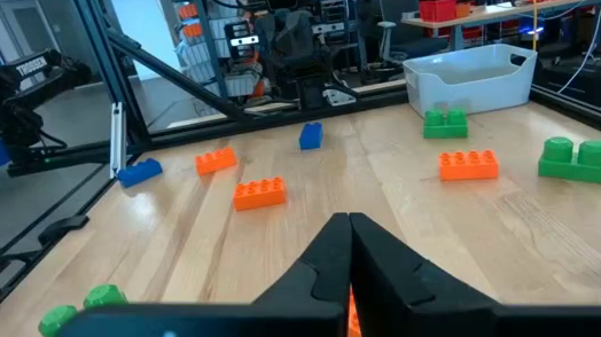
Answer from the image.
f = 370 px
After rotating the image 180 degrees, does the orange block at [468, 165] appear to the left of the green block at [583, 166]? No
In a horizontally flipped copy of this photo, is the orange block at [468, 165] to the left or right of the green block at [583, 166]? Right
